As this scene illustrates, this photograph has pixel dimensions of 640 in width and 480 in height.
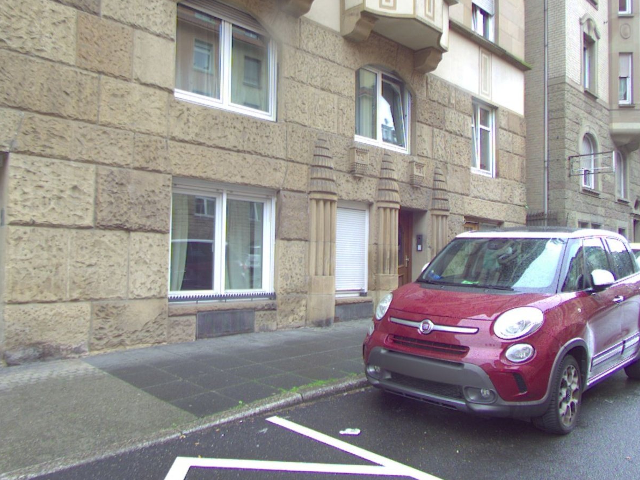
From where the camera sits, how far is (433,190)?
11.9m

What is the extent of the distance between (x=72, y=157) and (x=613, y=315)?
5892mm

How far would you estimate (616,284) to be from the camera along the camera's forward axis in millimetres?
5566

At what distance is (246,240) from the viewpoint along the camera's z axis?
1039cm

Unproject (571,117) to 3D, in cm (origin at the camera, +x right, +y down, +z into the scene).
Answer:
(774, -369, 1765)

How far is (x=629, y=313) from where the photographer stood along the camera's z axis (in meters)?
5.72

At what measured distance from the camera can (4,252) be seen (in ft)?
18.1

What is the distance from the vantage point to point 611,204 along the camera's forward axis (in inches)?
804

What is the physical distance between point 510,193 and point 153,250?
1046cm

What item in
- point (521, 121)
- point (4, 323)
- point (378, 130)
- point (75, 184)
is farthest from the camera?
point (521, 121)

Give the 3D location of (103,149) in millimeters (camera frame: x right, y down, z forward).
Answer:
(-2660, -1068, 6282)

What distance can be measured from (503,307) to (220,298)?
448cm

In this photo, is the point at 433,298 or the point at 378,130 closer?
the point at 433,298

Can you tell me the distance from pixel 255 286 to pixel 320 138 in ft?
8.75

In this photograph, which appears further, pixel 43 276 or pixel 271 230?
pixel 271 230

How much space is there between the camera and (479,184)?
13319 mm

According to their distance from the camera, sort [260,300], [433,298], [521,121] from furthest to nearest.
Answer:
[521,121] > [260,300] > [433,298]

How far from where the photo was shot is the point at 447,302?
4.64 meters

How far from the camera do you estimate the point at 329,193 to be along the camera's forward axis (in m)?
9.03

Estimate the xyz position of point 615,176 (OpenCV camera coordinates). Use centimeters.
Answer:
(1067, -222, 2084)

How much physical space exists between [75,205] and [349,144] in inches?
203

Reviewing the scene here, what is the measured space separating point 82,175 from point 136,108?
3.73ft

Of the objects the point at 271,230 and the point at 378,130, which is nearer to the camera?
the point at 271,230
